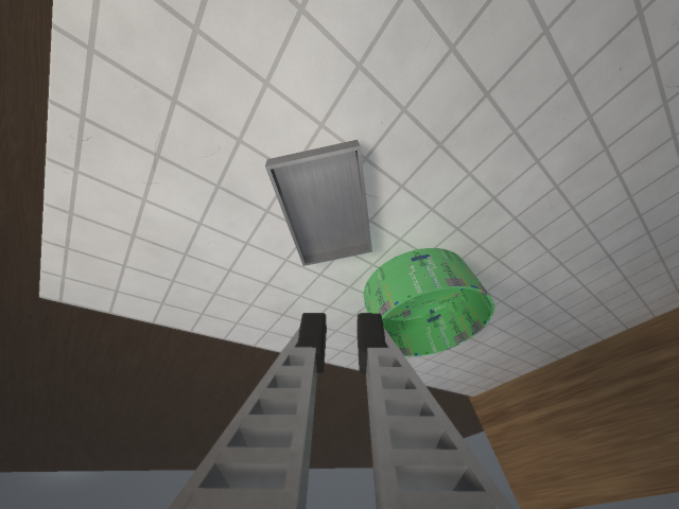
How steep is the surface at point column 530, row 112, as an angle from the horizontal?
0°.
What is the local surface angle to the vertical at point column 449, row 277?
1°.
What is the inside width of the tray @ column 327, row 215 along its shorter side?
6.3 centimetres.
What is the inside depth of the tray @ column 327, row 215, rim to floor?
1.1 centimetres.
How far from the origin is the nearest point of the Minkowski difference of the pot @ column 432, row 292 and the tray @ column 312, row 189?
3.4 centimetres.
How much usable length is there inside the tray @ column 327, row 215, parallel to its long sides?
9.5 centimetres.
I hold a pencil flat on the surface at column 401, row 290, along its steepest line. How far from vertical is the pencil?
1°.
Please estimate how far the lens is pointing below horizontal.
48°.
